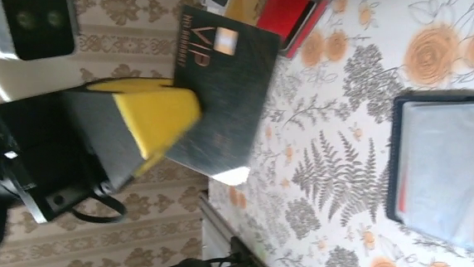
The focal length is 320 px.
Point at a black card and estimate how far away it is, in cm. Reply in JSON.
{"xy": [224, 61], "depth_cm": 15.7}
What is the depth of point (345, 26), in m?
0.31
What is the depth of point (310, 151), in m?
0.38
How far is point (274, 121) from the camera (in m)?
0.45
